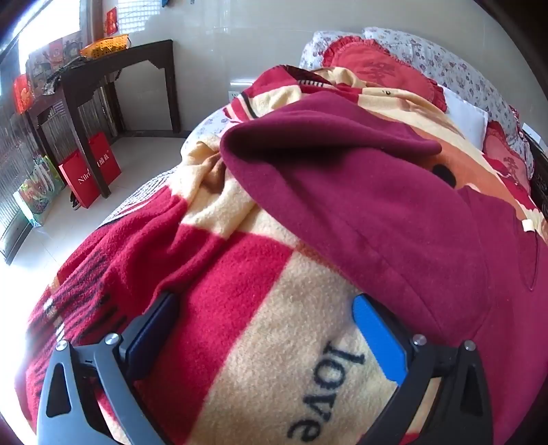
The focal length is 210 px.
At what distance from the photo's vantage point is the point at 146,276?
0.326 ft

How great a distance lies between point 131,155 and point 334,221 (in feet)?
5.461

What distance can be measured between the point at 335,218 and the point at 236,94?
53.61 inches

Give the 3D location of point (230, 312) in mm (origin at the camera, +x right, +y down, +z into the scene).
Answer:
(-16, 36, 91)

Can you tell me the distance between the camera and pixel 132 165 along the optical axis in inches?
46.58

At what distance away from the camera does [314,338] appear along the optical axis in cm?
8.7

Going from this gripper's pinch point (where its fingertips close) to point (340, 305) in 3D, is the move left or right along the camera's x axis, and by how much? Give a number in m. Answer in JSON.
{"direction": "right", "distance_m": 0.039}

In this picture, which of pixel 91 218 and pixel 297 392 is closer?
pixel 297 392

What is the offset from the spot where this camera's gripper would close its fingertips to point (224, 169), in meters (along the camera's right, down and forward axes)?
(-0.030, -0.083, 0.019)

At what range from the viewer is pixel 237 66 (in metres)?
0.960

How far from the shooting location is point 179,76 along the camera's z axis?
108.3cm

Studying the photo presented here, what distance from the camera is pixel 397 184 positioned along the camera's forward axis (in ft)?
0.356

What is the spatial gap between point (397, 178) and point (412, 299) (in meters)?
0.073

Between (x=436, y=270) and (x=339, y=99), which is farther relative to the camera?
(x=339, y=99)

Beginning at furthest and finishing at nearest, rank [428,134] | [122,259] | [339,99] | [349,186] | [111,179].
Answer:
1. [111,179]
2. [428,134]
3. [339,99]
4. [349,186]
5. [122,259]

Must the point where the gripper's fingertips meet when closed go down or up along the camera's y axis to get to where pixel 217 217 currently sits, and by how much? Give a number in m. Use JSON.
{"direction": "up", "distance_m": 0.044}

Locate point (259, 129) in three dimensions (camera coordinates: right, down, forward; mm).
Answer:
(-3, -61, 112)

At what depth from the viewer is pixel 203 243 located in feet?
0.366

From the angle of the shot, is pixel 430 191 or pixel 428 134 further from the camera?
pixel 428 134

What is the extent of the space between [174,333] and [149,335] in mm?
14

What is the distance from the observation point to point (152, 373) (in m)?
0.068

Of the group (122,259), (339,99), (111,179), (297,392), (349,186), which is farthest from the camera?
(111,179)

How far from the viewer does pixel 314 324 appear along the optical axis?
90 millimetres

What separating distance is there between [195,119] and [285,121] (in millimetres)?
1561

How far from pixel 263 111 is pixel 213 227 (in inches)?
6.78

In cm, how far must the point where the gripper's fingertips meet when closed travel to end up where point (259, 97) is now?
22.6

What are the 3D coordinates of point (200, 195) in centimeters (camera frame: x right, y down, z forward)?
(-4.3, -2.6, 13.2)
